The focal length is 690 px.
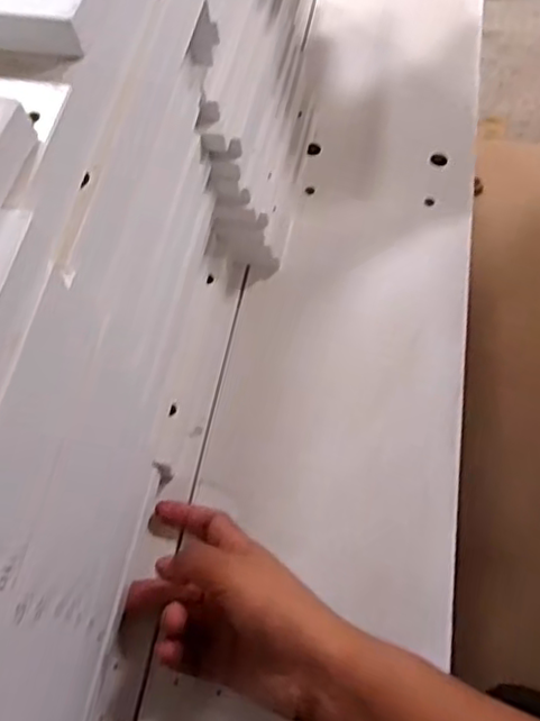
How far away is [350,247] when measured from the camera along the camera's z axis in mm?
524

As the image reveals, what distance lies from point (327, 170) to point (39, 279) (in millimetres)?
410

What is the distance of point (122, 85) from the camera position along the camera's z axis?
0.238 m

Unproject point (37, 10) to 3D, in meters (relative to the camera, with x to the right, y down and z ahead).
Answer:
(-0.073, -0.109, 0.199)

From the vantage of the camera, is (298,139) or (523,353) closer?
(298,139)

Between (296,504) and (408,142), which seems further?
(408,142)

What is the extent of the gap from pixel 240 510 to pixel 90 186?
27.8cm

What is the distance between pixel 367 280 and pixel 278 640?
0.838 ft

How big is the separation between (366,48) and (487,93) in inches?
24.57

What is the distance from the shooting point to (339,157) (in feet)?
1.838

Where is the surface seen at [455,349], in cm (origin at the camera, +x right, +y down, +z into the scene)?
(12.8, -1.0, 47.8)

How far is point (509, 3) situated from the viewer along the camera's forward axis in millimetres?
1231

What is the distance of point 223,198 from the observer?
1.460 ft

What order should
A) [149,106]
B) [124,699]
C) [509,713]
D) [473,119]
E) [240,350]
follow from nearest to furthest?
[149,106]
[509,713]
[124,699]
[240,350]
[473,119]

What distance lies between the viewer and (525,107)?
1.092 metres

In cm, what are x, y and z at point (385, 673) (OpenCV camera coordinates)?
(5.3, 13.8, 34.4)

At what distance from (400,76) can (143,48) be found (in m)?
0.395

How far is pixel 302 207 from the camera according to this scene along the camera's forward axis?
54.4 centimetres

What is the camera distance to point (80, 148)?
8.61 inches

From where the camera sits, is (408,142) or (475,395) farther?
(475,395)

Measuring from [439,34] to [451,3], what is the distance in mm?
52

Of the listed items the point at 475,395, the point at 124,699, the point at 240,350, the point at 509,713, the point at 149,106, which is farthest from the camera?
the point at 475,395

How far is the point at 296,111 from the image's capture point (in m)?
0.528
